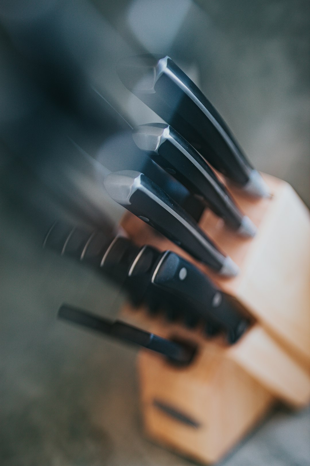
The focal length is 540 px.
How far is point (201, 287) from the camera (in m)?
0.413
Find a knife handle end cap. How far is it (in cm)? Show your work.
Position in the image: (122, 185)
Opposite edges: (109, 196), (139, 172)
Apparent size = sqrt((139 - 109)^2 + (196 - 172)^2) = 38 px
Real size ≈ 2.3 cm
Distance = focal length * real size / apparent size = 540 * 2.3 / 38 = 32.7 cm
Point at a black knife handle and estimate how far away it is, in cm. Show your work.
Position in the image: (128, 334)
Opposite edges: (59, 310), (192, 356)
Apparent size = sqrt((192 - 59)^2 + (356 - 310)^2) = 141 px
Real size ≈ 12.0 cm
Distance = focal length * real size / apparent size = 540 * 12.0 / 141 = 46.0 cm
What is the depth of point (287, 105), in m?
0.576
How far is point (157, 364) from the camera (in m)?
0.551
